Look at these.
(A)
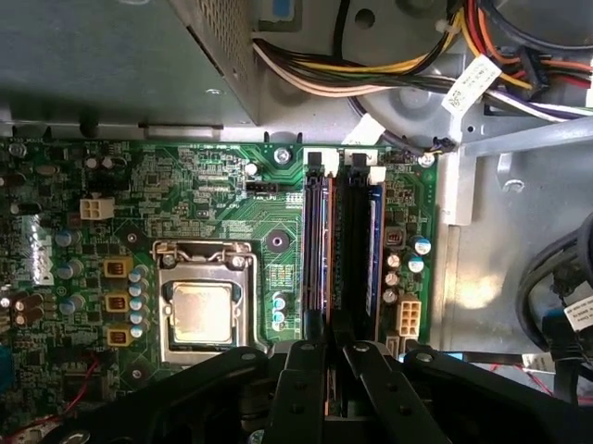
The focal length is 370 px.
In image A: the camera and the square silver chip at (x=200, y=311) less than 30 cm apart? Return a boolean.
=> true
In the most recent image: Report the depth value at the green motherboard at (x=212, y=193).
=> 18.6 cm
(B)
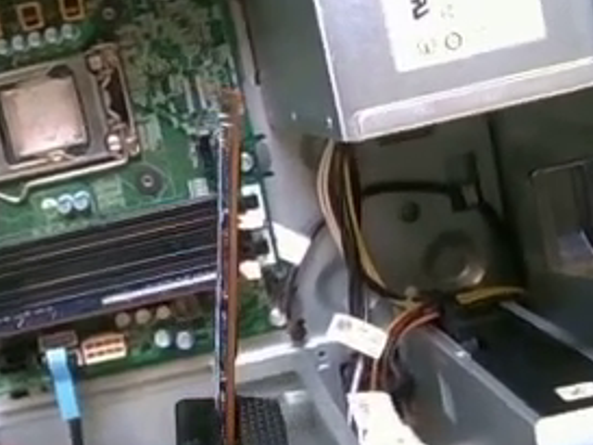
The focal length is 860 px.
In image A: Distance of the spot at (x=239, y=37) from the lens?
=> 12.2 cm
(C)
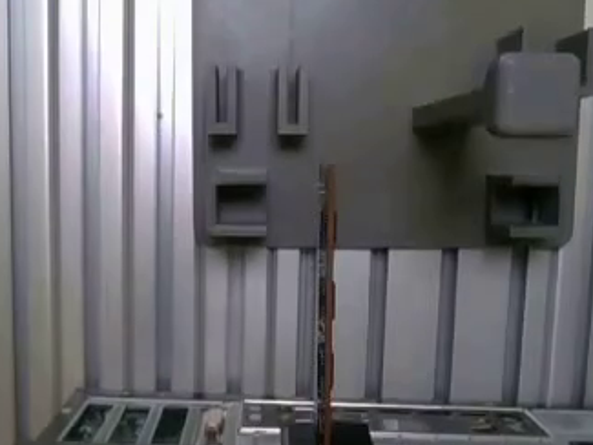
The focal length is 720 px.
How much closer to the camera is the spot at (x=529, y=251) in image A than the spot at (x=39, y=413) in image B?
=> 19.5 cm
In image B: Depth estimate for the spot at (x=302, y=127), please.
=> 30.7 cm
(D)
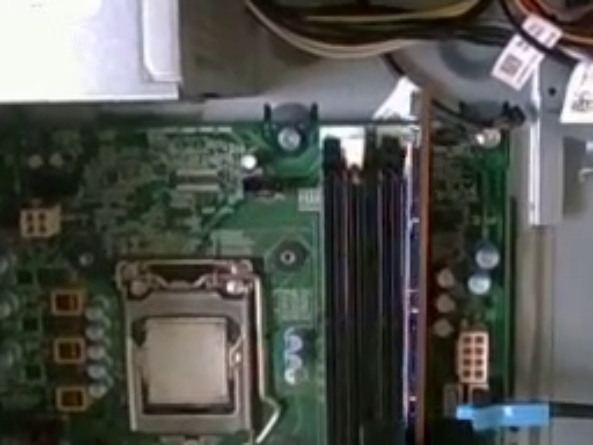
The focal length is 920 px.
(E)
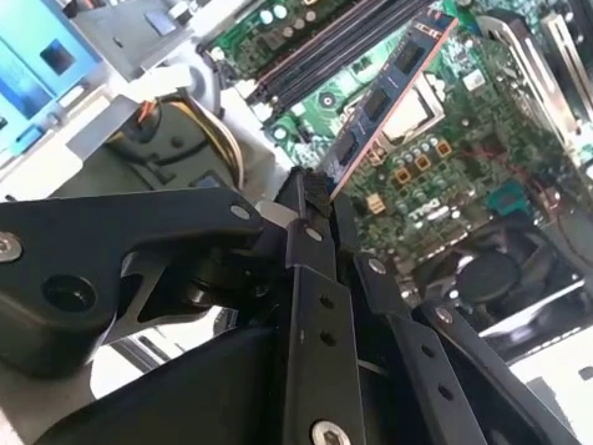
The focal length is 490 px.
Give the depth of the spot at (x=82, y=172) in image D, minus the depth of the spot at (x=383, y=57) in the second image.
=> 9.8 cm
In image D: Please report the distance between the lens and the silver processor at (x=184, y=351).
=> 34.4 cm
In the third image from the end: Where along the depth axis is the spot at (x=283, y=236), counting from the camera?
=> 38.7 cm
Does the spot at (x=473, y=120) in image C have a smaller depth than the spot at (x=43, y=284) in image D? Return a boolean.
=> true
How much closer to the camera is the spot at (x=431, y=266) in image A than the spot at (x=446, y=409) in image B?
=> 15.8 cm
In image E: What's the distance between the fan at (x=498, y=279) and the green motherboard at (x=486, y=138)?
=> 12.0 cm
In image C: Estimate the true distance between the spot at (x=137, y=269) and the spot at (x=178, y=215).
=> 3.6 cm
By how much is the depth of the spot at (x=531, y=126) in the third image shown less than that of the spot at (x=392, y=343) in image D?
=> 8.7 cm
